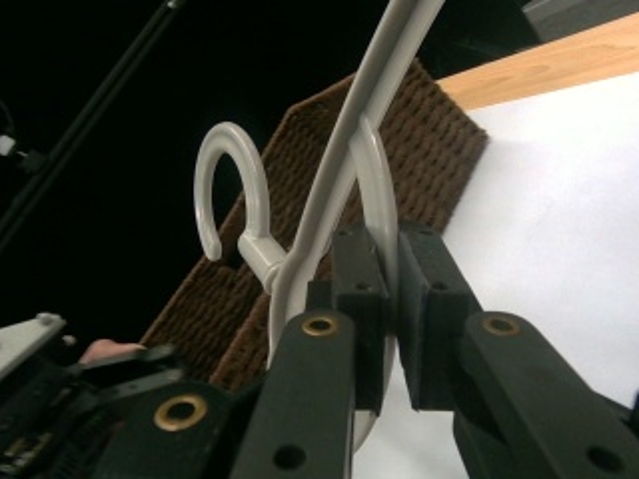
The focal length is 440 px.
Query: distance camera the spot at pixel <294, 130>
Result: 59 cm
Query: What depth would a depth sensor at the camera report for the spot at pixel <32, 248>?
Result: 83 cm
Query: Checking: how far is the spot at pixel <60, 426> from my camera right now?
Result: 22 cm
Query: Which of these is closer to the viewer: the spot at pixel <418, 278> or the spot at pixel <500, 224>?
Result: the spot at pixel <418, 278>
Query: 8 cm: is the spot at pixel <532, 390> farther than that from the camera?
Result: no
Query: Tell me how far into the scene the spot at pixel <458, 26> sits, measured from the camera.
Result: 127 cm
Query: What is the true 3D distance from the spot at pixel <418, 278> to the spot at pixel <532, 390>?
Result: 3 cm
